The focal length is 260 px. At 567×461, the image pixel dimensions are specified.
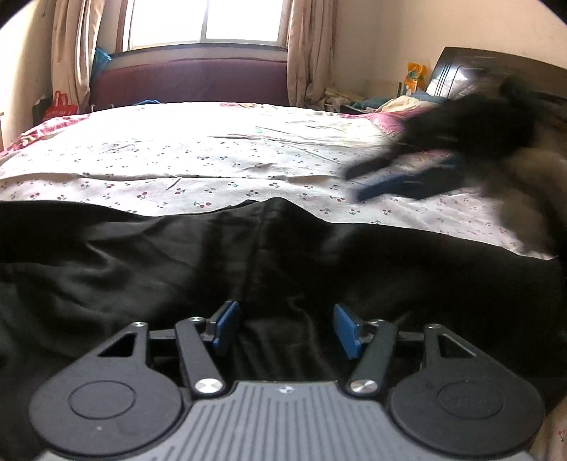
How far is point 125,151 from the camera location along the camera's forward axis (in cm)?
36.9

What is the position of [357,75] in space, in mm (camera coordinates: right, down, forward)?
(593, -1416, 1809)

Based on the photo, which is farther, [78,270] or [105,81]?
[105,81]

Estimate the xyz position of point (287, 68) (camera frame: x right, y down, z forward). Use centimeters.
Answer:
(1.5, -134.4, 167.3)

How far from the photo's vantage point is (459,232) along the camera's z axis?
27.5 centimetres

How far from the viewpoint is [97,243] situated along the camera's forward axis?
15.1 centimetres

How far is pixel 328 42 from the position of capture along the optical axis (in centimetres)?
160.5

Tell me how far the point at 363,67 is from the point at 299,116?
1569mm

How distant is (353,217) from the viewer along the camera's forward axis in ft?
0.908

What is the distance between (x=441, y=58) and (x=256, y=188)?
1535mm

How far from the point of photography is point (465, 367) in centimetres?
5.8

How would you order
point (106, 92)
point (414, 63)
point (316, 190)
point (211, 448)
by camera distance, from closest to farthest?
point (211, 448)
point (316, 190)
point (414, 63)
point (106, 92)

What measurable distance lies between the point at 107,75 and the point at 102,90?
0.438 feet

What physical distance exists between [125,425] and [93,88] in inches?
93.61

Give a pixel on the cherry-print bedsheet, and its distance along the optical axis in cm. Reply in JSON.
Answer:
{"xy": [177, 166], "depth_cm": 32.8}

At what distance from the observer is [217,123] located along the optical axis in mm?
575

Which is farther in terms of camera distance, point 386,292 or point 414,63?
point 414,63

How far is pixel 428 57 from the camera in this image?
1148 mm
